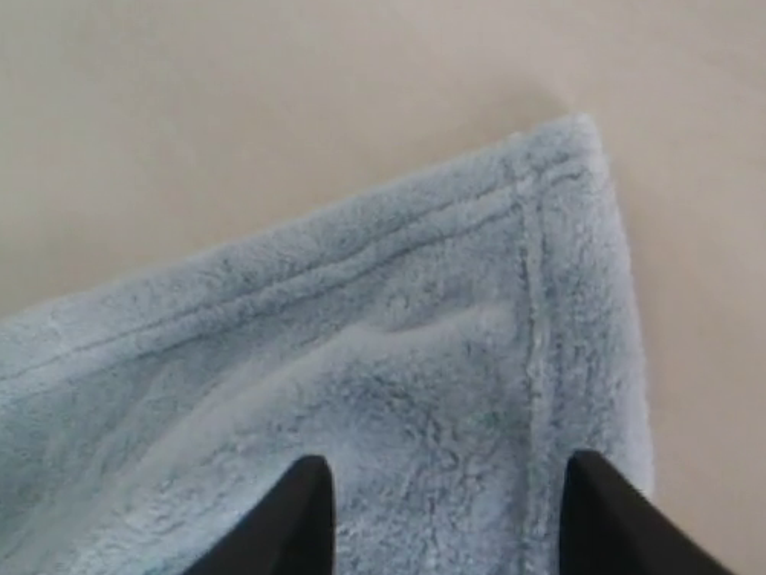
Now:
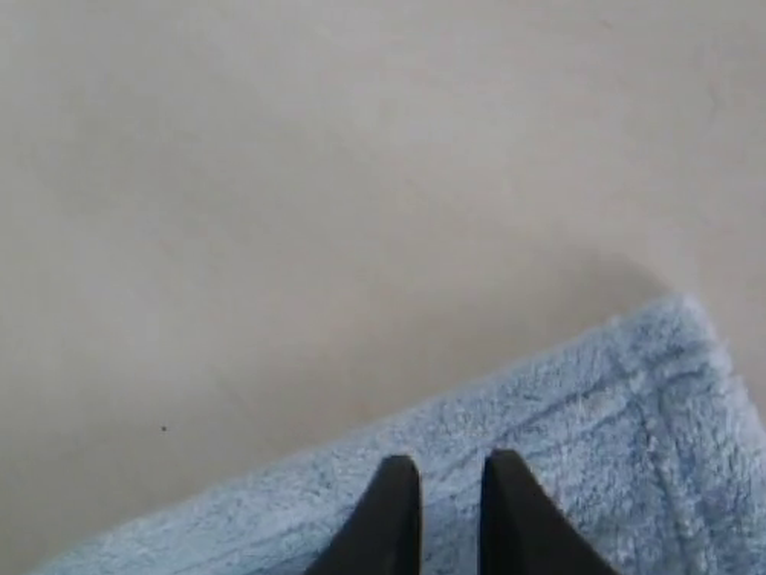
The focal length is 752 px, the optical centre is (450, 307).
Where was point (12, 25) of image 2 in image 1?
out of view
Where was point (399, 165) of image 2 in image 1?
[450, 73]
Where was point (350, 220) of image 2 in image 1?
[385, 123]
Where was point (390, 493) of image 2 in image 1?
on the gripper
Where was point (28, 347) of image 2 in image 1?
[5, 199]
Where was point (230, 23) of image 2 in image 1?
out of view
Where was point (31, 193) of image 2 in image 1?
[36, 36]
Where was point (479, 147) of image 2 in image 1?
[543, 67]
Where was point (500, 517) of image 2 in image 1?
on the gripper
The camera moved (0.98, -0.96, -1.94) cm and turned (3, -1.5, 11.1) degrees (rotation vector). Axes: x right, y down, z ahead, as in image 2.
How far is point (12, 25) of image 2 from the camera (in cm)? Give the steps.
In image 1: out of view, so can't triangulate
Depth by eye ~ 42.0 cm
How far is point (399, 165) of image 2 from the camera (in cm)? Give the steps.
In image 1: (450, 73)
Lens distortion: small
With the camera's turn undone = (450, 73) rotated by (-3, 1.5, -11.1) degrees = (429, 118)
Parallax in y = 118 - 165 = -47 px
Pixels from centre = 118 - 307 = -189 px
Depth = (focal length * move down - pixels from centre * move ahead) / parallax = (752 * (-0.96) - (-189) * (-1.94)) / (-47) = (-721.92 - 366.66) / (-47) = -1088.58 / (-47) = 23.2 cm
